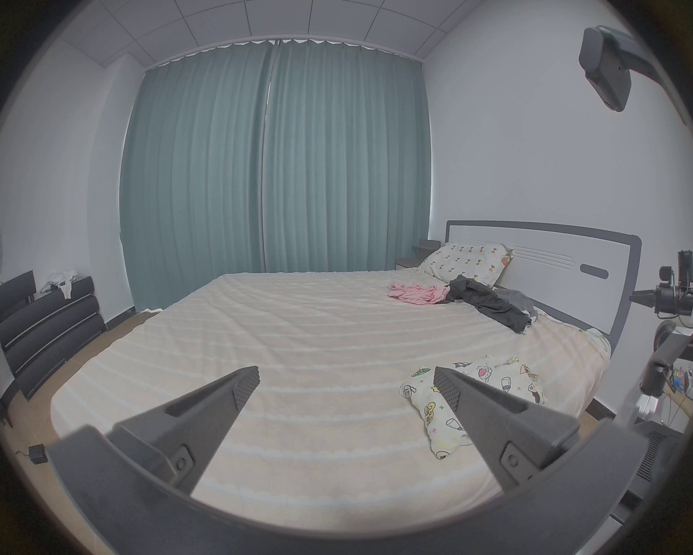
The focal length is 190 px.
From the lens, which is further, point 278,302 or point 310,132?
point 310,132

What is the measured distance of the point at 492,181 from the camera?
103.0 centimetres

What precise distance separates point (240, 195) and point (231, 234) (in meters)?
0.356

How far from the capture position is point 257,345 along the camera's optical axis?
1.738 ft

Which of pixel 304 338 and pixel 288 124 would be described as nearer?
pixel 304 338

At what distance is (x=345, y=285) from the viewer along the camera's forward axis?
1141mm

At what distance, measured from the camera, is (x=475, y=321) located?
2.207 feet

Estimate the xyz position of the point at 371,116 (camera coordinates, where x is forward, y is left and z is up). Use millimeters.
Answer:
(1468, -251, 1575)

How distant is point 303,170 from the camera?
58.51 inches

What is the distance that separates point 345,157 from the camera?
5.013 ft

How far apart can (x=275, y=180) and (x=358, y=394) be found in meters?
1.670

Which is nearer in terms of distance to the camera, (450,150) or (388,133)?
(450,150)

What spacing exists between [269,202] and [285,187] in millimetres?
189

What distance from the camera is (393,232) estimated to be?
6.121ft

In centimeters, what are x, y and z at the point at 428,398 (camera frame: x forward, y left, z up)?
(30.0, -15.8, -23.0)

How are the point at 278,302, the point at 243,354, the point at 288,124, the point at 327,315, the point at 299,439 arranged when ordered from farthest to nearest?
the point at 288,124 > the point at 278,302 > the point at 327,315 > the point at 243,354 > the point at 299,439

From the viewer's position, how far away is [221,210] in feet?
4.635

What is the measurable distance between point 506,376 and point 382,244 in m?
1.626

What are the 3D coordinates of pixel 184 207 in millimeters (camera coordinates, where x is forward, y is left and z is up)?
(1319, 1478, 646)

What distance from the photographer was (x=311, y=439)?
251 millimetres

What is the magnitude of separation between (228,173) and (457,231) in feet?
6.834

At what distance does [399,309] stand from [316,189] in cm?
128.9

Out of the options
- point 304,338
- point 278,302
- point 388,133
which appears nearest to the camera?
point 304,338
